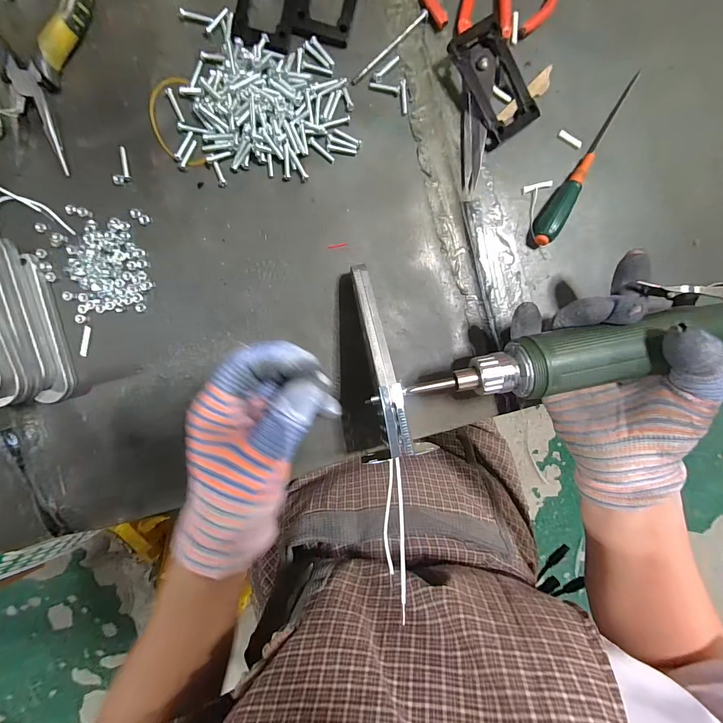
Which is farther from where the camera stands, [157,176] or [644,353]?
[157,176]

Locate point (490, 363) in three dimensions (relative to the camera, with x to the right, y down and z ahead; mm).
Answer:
(79, 1, 214)

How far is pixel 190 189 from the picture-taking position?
26.4cm

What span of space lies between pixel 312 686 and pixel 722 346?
29.0 cm

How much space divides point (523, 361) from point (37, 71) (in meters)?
0.380

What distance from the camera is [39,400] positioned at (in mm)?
262

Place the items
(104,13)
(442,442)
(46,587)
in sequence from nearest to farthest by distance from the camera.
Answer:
(104,13), (442,442), (46,587)

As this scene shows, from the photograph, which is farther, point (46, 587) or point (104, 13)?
point (46, 587)

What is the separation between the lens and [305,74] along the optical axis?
0.254 metres

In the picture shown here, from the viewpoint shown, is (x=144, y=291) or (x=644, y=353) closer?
(x=644, y=353)

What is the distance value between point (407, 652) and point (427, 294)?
23.5cm

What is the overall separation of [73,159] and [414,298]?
0.900ft

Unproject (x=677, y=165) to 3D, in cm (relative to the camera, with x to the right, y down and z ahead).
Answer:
(25.4, -15.8, 28.2)

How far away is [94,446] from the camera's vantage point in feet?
0.920

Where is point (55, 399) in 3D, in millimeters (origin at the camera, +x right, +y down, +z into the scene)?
(-231, 29, 265)

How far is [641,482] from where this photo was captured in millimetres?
225

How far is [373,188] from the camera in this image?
0.270 meters

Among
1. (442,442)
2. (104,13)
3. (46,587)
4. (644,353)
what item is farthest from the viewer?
(46,587)

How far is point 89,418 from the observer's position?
27.9 centimetres

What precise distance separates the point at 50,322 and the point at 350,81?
0.941 ft

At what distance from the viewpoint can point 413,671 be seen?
0.191 metres

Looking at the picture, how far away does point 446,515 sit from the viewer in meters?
0.342

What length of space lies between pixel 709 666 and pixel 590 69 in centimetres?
43.4
